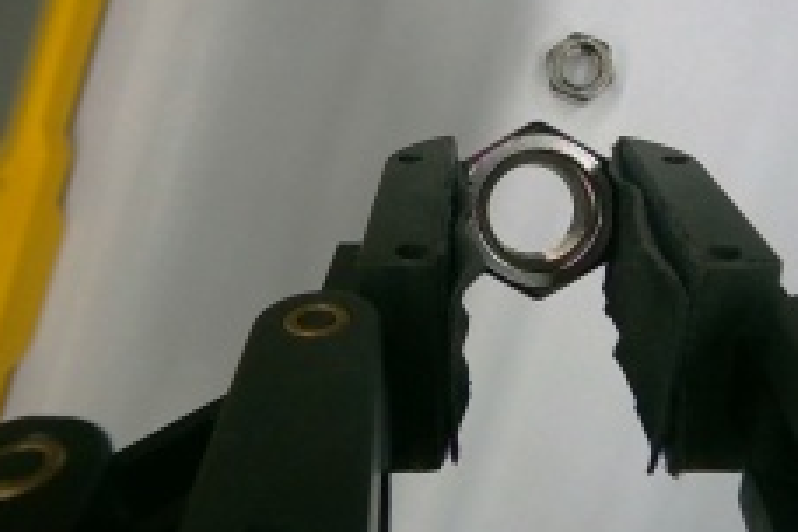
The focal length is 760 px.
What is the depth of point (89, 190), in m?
0.272
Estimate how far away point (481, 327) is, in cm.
26.3
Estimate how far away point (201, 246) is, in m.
0.270
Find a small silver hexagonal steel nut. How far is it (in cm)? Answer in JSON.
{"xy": [582, 47], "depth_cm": 25.3}
